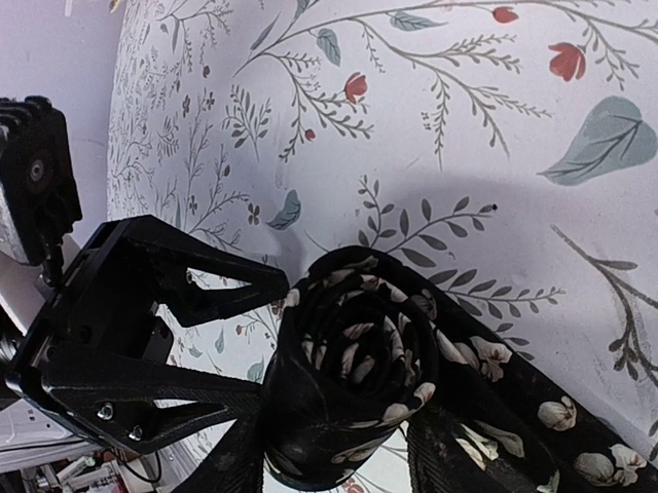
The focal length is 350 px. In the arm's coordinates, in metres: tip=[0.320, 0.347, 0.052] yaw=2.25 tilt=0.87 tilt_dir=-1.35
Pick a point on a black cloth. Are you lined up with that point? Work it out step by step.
Black cloth: at (377, 353)
Going straight down, the gripper lands at: (335, 423)
Error right in the image ~ 0.008 m
Error up in the image ~ 0.023 m
Image right, in the arm's axes = (cos(yaw), sin(yaw)) = (cos(2.25), sin(2.25)) = (-0.628, 0.778)
Image up, in the arm's axes = (-sin(yaw), cos(yaw)) = (-0.778, -0.628)
Move = error right * image right + error up * image up = 0.008 * (-0.628, 0.778) + 0.023 * (-0.778, -0.628) = (-0.023, -0.008) m
Goal = tip + move = (0.320, 0.347) + (-0.023, -0.008) = (0.297, 0.339) m
Distance to move = sqrt((-0.023)**2 + (-0.008)**2) = 0.024 m
Lined up (within 0.02 m)? 0.024 >= 0.02, so no
